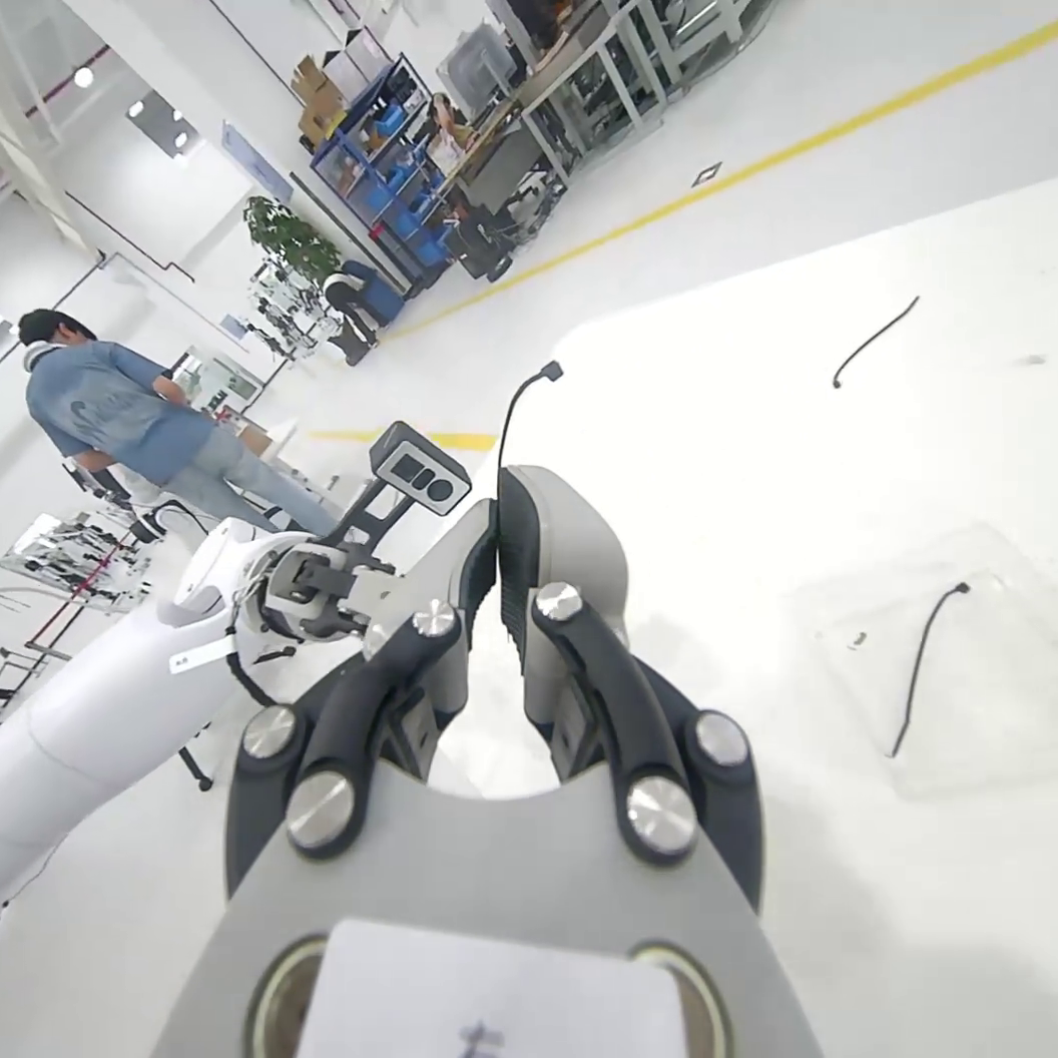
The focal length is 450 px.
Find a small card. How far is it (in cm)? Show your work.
Pixel: (397, 990)
Endpoints: (316, 988), (676, 988)
Apparent size = 676 − 316 = 360 px
True size ≈ 3.5 cm
Distance = focal length × true size ÷ apparent size = 450 × 3.5 ÷ 360 = 4.4 cm
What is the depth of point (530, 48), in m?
3.122
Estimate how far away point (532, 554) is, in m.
0.102
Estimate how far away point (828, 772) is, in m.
0.233
